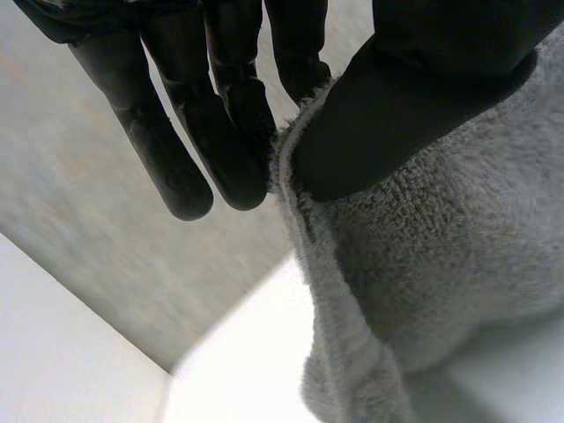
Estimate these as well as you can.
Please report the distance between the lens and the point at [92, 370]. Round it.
about 22 in
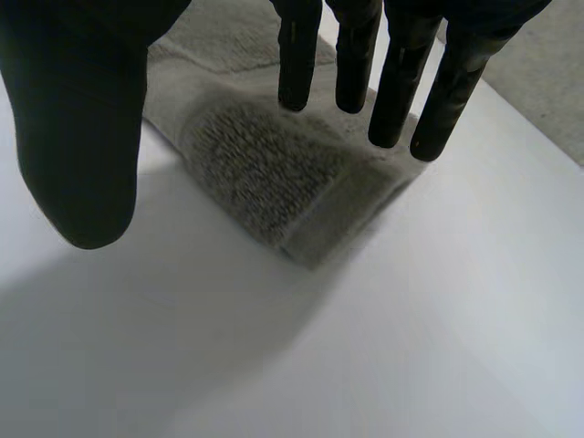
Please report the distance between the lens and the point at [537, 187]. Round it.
about 17 in
